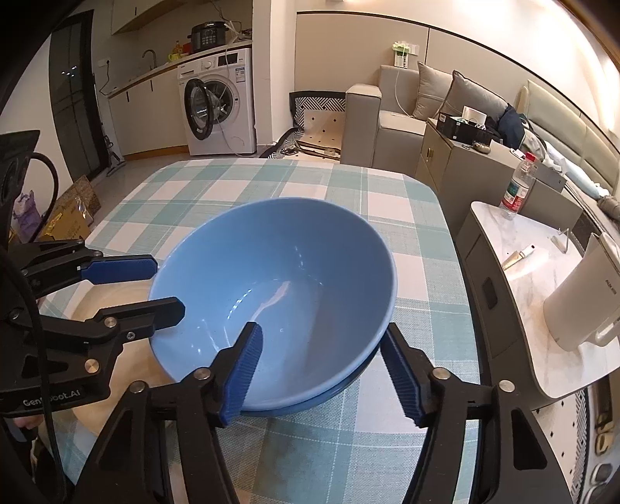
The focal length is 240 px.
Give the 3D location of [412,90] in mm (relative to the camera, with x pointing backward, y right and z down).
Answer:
(-1277, 668, -1302)

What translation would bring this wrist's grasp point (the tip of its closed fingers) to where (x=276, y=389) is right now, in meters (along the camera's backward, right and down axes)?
(-0.010, -0.031, 0.042)

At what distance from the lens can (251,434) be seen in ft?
0.519

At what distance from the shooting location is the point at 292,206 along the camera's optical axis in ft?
0.628

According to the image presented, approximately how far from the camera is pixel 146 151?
1.702 m

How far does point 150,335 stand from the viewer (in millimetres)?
97

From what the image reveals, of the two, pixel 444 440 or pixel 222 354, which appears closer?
pixel 444 440

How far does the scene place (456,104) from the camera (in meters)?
0.993

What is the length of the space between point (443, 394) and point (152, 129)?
2560 millimetres

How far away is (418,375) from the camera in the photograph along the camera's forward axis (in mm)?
74

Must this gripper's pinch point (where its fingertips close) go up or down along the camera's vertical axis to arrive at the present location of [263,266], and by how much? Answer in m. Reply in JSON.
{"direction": "up", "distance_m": 0.038}

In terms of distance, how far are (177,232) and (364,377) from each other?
1.094 ft

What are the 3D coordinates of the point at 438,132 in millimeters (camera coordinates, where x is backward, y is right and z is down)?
(-705, 441, -511)

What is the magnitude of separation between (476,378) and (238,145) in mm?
1834

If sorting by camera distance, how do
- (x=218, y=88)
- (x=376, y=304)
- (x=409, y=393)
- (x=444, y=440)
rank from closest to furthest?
(x=444, y=440) → (x=409, y=393) → (x=376, y=304) → (x=218, y=88)

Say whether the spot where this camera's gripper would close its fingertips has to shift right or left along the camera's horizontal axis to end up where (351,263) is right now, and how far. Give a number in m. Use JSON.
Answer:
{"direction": "right", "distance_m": 0.021}

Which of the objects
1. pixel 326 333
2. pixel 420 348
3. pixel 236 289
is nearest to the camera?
pixel 326 333

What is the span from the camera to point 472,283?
547mm

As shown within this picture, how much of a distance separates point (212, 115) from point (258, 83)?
376 mm

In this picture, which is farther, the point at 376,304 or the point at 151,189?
the point at 151,189

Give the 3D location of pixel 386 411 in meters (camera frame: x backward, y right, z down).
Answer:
(-0.177, 0.057, 0.126)

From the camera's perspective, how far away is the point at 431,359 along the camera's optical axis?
20.8 cm

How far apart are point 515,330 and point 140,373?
594mm

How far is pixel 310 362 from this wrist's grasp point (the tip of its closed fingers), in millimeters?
38

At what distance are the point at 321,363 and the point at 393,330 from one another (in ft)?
0.216

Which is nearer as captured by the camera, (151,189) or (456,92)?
(151,189)

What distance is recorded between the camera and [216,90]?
1164 mm
